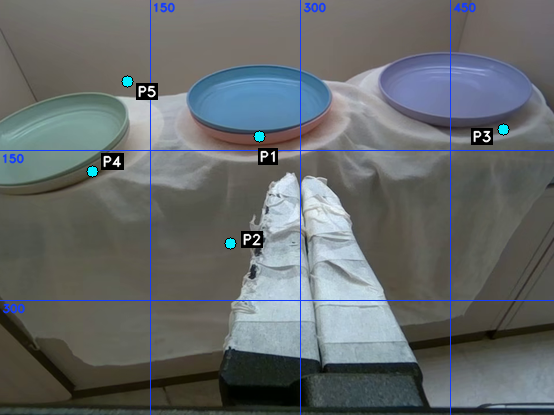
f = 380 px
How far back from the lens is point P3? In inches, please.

18.4 inches.

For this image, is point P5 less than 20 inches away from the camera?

No.

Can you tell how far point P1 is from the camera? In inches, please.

17.5 inches.

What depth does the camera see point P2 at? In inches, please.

17.3 inches.

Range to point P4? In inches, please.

17.0 inches.

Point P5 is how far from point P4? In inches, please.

12.3 inches.

